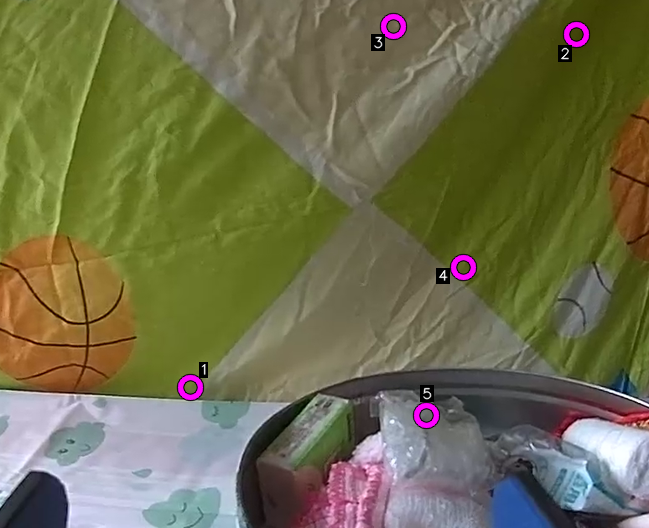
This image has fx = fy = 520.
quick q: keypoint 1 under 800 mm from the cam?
yes
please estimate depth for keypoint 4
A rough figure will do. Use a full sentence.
Seen from the camera, keypoint 4 lies at a depth of 425 mm.
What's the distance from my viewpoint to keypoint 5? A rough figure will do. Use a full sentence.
From the lens, keypoint 5 is about 238 mm away.
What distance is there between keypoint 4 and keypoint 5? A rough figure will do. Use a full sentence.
Measured in 3D, the distance from keypoint 4 to keypoint 5 is 212 mm.
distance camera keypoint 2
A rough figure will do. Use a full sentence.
Keypoint 2 appears at a camera distance of 379 mm.
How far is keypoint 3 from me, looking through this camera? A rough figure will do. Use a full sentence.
The depth at keypoint 3 is 362 mm.
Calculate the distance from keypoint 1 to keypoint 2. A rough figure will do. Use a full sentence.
Going straight from keypoint 1 to keypoint 2 covers 463 mm.
